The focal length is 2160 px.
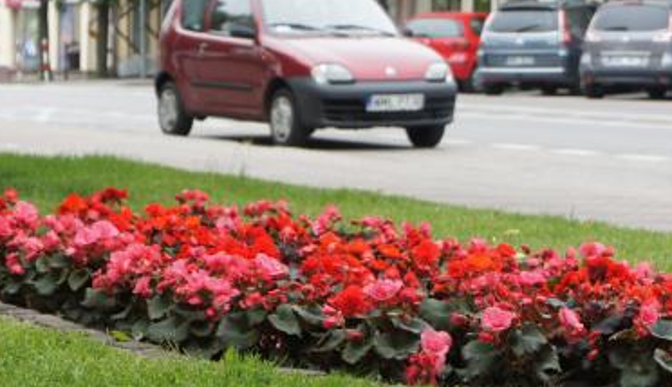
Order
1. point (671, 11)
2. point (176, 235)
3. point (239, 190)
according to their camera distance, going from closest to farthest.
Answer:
point (176, 235) < point (239, 190) < point (671, 11)

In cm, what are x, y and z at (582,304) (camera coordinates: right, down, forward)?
(75, 34, 655)

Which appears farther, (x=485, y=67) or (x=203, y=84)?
(x=485, y=67)

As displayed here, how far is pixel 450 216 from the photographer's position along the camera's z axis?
470 inches

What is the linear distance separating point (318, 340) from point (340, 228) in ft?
7.32

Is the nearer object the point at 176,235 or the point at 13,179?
the point at 176,235

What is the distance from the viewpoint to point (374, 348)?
6.27 meters

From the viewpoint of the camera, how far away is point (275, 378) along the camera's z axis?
19.4 feet

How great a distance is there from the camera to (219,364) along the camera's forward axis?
613 cm

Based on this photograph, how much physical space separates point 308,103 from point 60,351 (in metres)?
14.4

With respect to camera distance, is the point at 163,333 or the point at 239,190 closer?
the point at 163,333

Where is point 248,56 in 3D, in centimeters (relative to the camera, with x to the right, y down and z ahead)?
(-88, -137, 2172)

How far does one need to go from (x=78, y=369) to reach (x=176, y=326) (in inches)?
29.1

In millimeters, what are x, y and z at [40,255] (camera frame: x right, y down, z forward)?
(-1069, 226, 7836)

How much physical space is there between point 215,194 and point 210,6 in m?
9.62

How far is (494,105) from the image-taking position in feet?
110

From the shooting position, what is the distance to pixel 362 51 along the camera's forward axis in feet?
68.6

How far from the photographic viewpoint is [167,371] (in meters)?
6.02

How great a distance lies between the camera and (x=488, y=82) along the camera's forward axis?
4007 centimetres

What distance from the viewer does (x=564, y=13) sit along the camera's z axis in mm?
39179

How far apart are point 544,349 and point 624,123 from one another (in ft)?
65.8

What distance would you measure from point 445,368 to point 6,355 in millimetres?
1283

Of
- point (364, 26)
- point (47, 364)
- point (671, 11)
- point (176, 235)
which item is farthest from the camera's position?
point (671, 11)
